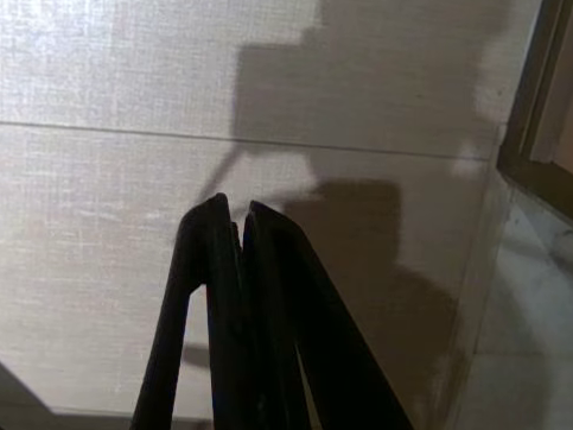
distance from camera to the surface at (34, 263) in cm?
Approximately 47.1 centimetres.

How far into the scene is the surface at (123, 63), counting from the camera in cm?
Depth: 43.7 centimetres.

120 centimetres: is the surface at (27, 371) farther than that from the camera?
No.

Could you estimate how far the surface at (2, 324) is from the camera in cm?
Approximately 48.3 centimetres.

